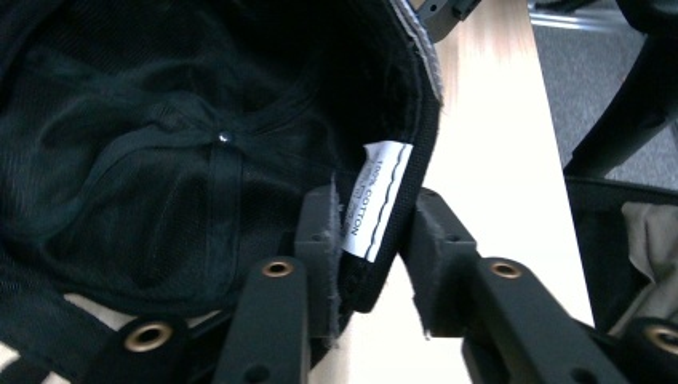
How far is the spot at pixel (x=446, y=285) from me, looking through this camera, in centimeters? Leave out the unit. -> 7.6
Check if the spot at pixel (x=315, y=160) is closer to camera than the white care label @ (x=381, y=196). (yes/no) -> no
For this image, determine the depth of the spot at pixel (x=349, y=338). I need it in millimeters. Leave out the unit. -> 151
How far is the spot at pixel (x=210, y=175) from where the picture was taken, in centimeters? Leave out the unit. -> 16.2
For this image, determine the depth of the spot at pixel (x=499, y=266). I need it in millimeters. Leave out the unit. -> 71
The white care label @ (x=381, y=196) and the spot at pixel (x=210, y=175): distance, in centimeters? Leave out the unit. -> 10.0
